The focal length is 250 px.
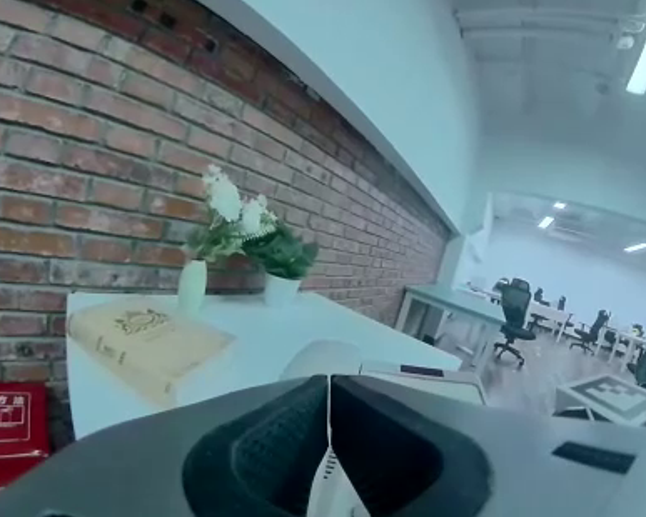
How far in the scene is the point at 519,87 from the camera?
6.572 feet

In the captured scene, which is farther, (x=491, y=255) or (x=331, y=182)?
(x=491, y=255)

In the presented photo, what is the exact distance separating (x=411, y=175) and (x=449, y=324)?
10.921 feet

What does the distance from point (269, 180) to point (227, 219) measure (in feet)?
1.054

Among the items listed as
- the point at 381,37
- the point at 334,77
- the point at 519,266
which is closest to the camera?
the point at 334,77

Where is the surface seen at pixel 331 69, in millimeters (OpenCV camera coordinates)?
(22, -540, 614)

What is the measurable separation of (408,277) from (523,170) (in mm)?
2097

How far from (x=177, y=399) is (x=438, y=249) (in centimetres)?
274.9

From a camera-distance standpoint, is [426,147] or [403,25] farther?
[426,147]

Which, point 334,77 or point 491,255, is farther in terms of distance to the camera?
point 491,255

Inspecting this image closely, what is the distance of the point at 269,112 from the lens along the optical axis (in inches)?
26.22

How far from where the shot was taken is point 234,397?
8.5 cm

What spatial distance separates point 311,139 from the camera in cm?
82.2

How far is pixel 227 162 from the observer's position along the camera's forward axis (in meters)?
0.620

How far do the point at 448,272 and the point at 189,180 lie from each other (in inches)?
116.61

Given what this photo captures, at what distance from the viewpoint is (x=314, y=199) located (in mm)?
914

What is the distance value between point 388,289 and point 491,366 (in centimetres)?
214.0

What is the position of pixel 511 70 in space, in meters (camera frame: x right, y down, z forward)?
(1.917, -1.908, 1.827)

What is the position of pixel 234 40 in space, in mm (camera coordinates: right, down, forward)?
(-233, -566, 512)

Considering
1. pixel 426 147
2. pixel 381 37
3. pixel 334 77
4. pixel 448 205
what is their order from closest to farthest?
pixel 334 77 → pixel 381 37 → pixel 426 147 → pixel 448 205

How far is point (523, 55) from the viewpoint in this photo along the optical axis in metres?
1.567

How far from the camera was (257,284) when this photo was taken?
2.643ft

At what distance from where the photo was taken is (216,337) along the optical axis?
37.4 cm
